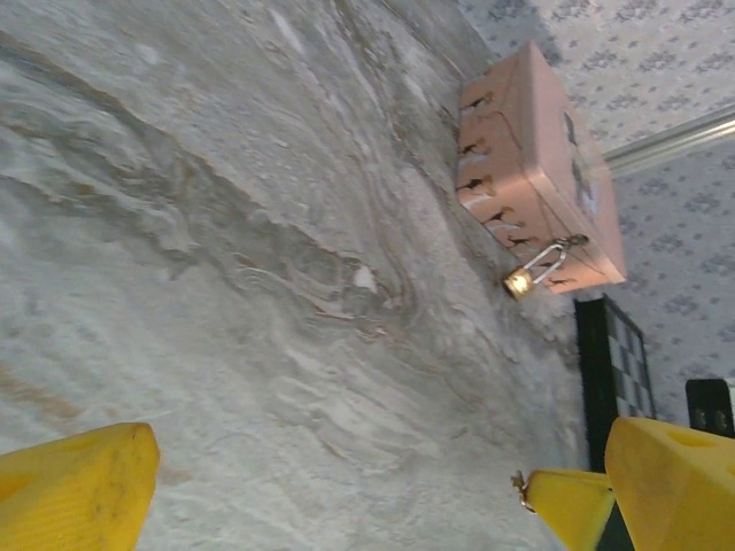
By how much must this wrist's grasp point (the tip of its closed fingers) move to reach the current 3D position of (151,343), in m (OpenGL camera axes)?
(-0.091, 0.006, -0.094)

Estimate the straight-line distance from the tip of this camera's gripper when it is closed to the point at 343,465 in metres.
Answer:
0.176

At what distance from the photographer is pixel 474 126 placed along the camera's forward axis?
0.452 m

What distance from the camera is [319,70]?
30.5 cm

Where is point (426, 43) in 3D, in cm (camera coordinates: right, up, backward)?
(6.0, 22.6, -43.5)

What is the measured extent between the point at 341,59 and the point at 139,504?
0.314 metres

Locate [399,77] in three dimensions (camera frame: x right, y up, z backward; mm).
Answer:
(29, 169, -383)

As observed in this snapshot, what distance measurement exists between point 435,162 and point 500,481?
27.9 cm

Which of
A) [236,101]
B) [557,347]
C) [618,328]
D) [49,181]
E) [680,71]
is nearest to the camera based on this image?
[49,181]

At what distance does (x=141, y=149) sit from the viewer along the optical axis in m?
0.200

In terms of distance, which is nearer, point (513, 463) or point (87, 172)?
point (87, 172)

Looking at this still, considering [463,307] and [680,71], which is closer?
[463,307]

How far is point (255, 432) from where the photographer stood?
0.705 feet

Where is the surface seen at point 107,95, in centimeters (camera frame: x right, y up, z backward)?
(-11.2, 7.8, -19.3)

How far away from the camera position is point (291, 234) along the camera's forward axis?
0.842 ft

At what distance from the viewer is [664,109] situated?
0.744 m

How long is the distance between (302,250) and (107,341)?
0.115 metres

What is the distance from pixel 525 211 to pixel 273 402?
310 mm

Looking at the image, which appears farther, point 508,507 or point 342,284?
point 508,507

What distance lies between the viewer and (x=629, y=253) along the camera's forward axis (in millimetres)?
795

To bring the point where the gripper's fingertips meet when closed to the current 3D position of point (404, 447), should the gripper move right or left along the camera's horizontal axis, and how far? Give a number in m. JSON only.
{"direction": "right", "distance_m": 0.024}

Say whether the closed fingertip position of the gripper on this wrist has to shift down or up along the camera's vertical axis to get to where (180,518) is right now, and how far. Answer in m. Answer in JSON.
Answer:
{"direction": "down", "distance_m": 0.065}

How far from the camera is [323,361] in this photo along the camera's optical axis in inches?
10.09

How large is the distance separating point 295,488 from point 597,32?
69.0cm

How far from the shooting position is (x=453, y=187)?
41.7 centimetres

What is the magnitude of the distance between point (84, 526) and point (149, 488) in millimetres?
20

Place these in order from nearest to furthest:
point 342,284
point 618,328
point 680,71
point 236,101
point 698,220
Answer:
1. point 236,101
2. point 342,284
3. point 618,328
4. point 680,71
5. point 698,220
